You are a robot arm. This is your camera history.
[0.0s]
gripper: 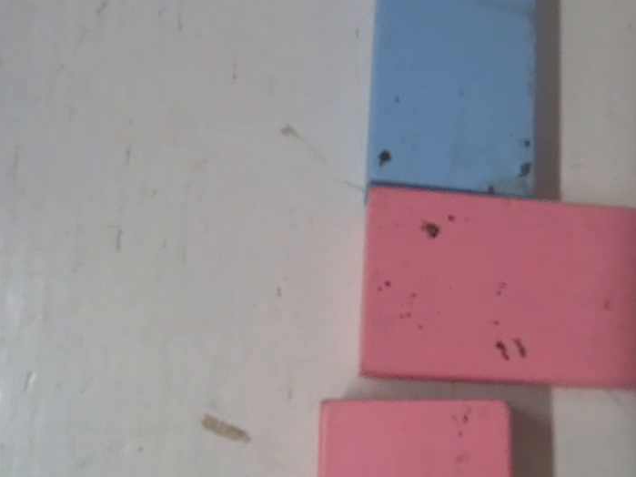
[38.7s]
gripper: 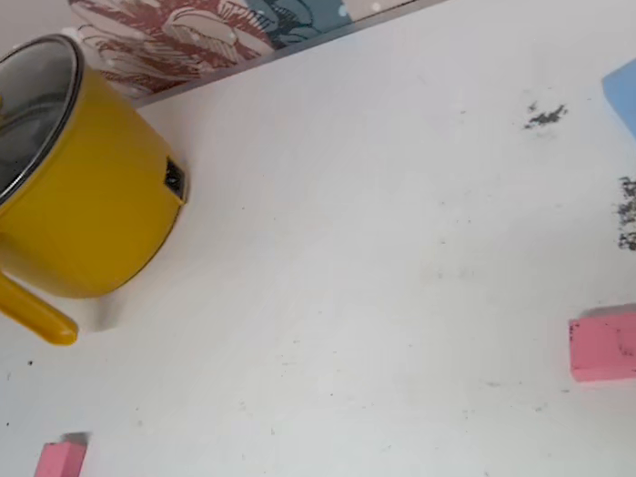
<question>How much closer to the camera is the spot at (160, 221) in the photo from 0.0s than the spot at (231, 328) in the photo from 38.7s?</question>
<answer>344 millimetres</answer>
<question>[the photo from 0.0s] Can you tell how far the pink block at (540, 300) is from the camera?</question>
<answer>94 millimetres</answer>
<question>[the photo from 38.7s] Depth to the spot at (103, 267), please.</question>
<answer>521 millimetres</answer>
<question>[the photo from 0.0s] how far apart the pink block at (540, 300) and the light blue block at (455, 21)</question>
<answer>47 millimetres</answer>
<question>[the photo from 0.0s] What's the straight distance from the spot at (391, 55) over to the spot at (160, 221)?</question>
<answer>48 millimetres</answer>
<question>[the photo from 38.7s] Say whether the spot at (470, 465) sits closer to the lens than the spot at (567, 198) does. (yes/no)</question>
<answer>yes</answer>
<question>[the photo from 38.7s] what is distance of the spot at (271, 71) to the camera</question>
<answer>588 millimetres</answer>
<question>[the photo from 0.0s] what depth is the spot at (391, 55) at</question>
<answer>106 millimetres</answer>
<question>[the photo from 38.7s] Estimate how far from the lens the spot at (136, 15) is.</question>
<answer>649 millimetres</answer>
